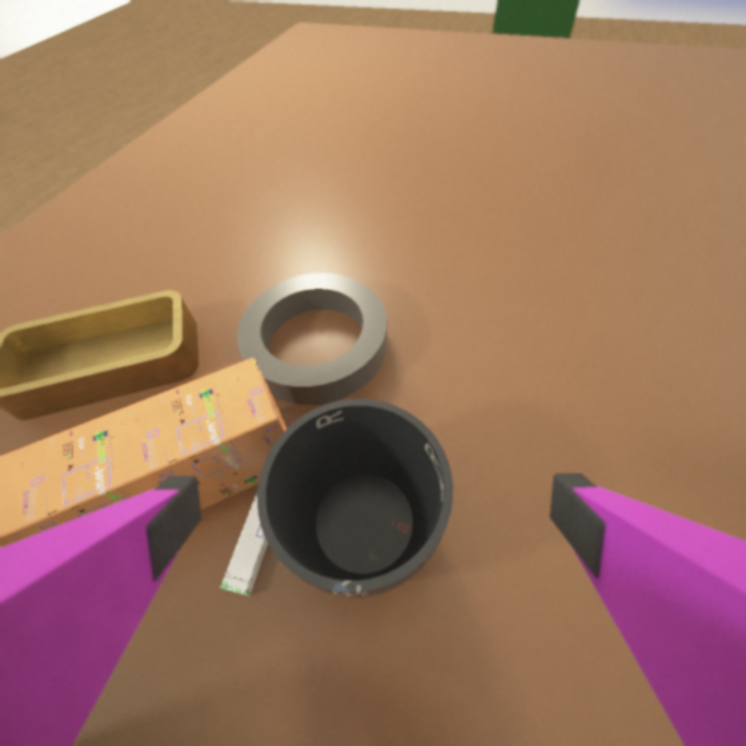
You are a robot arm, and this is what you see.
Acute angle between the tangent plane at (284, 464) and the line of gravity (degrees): 2
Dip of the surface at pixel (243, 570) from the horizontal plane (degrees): 0
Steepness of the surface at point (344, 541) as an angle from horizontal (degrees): 0
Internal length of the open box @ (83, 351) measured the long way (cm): 12.2
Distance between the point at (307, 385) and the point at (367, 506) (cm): 8.6
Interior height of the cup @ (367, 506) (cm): 6.2
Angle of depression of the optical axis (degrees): 55
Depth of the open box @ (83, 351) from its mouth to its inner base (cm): 2.4
